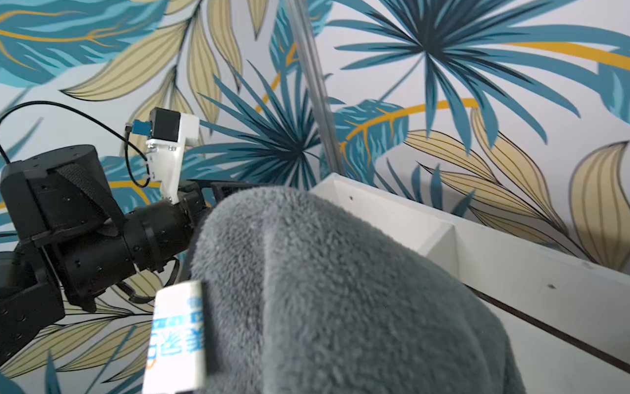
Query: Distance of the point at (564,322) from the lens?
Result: 32.0cm
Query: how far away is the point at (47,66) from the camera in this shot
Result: 49.0cm
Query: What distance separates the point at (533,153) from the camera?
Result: 52.3cm
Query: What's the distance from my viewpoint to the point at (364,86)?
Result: 71.5cm
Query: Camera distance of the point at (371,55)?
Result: 66.0cm
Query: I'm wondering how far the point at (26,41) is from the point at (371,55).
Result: 56.9cm
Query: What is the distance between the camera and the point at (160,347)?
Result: 10.0cm
